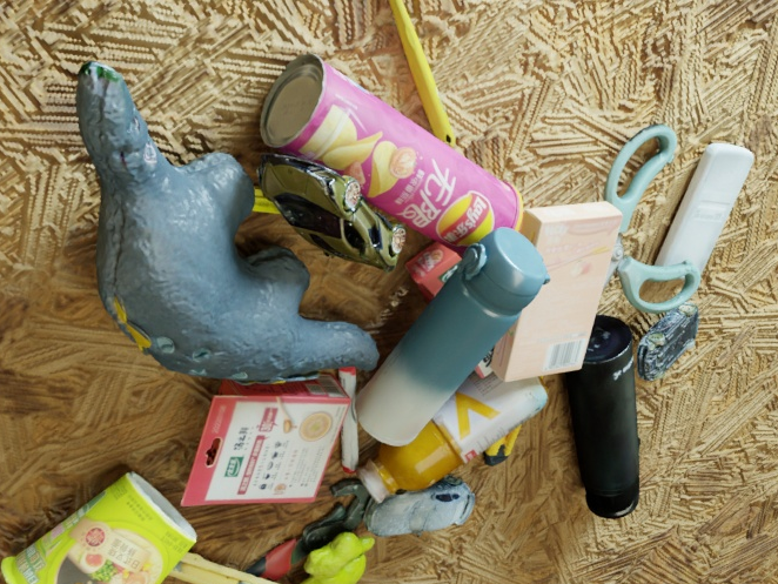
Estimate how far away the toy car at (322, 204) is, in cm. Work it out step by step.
Opposite edges: (259, 167), (400, 255)
Real size across the view ≈ 11.9 cm
Apparent size = √((400 - 259)² + (255 - 167)²) = 166 px
Focal length ≈ 1080 px
Depth = focal length × real size / apparent size = 1080 × 11.9 / 166 = 77.4 cm
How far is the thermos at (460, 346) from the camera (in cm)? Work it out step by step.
Opposite edges: (528, 239), (371, 436)
Real size across the view ≈ 20.5 cm
Apparent size = √((528 - 371)² + (436 - 239)²) = 252 px
Depth = focal length × real size / apparent size = 1080 × 20.5 / 252 = 87.9 cm
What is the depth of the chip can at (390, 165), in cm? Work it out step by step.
Opposite edges: (280, 74), (512, 228)
Real size across the view ≈ 20.7 cm
Apparent size = √((512 - 280)² + (228 - 74)²) = 278 px
Depth = focal length × real size / apparent size = 1080 × 20.7 / 278 = 80.4 cm
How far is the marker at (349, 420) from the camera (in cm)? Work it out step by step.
Opposite edges: (347, 367), (350, 472)
Real size across the view ≈ 9.3 cm
Apparent size = √((350 - 347)² + (472 - 367)²) = 105 px
Depth = focal length × real size / apparent size = 1080 × 9.3 / 105 = 95.7 cm
